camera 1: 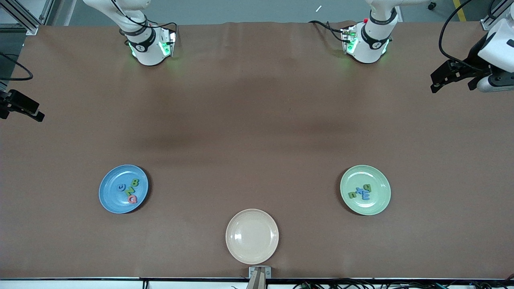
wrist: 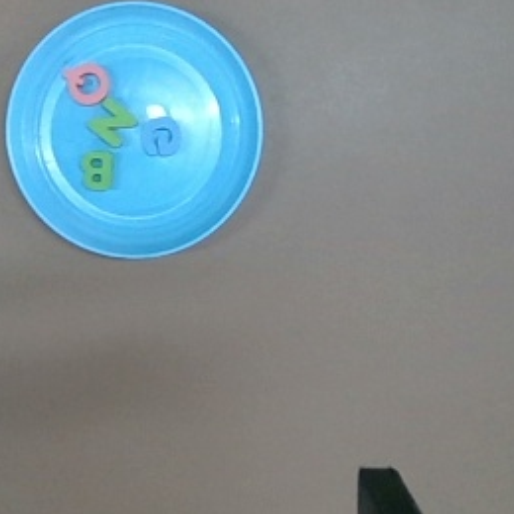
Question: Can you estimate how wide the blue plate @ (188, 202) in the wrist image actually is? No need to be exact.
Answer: Somewhere near 20cm.

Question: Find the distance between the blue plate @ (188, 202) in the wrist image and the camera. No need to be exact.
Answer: Roughly 61cm from the viewpoint.

